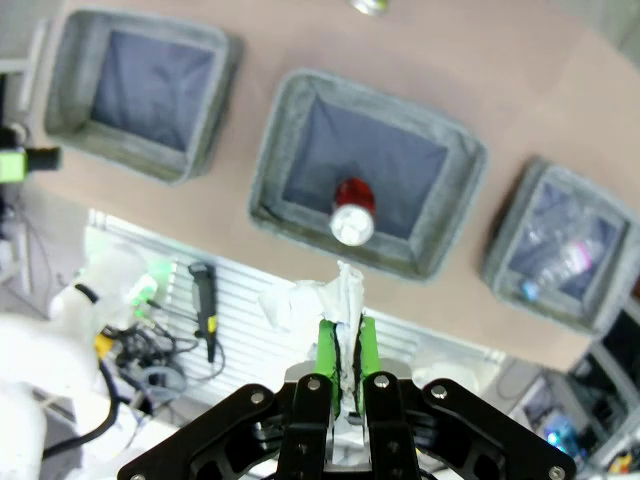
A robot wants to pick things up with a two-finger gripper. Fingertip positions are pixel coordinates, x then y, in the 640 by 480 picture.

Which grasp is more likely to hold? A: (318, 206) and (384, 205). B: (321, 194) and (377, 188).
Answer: A

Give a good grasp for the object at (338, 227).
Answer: [[323, 216], [379, 212]]

